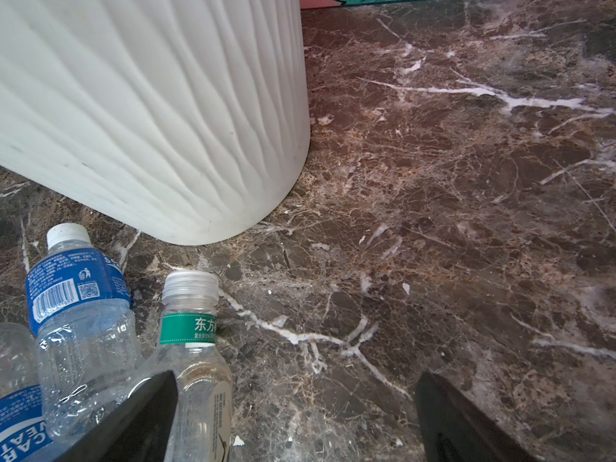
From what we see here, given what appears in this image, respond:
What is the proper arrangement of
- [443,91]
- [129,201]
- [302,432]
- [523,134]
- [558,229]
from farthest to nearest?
1. [443,91]
2. [523,134]
3. [558,229]
4. [302,432]
5. [129,201]

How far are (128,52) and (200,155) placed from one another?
0.057 meters

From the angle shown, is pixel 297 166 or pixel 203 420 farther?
pixel 297 166

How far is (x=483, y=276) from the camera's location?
0.661 feet

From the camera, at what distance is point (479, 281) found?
0.657 feet

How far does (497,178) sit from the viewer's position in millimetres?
228

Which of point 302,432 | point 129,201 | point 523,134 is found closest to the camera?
point 129,201

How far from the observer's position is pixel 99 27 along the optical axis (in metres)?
0.084

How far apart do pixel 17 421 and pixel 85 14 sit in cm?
23.1

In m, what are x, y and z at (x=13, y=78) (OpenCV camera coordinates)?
(-0.099, -0.048, 0.083)

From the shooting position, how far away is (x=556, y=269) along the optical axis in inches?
7.74

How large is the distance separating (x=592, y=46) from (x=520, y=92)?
77mm

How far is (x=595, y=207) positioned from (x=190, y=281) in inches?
12.04

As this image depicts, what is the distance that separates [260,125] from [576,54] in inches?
12.04

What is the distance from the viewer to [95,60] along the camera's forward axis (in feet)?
0.294

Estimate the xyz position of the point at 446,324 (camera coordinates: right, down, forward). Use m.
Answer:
(0.099, 0.063, 0.193)

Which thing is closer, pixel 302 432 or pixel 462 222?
pixel 302 432

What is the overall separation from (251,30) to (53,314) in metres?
0.214

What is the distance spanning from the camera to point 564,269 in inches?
7.72

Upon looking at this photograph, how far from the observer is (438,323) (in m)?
0.194

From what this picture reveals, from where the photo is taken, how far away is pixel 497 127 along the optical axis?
24.5cm

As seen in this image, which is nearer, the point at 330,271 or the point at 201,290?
the point at 201,290

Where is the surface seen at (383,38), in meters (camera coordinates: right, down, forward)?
(0.084, -0.204, 0.308)
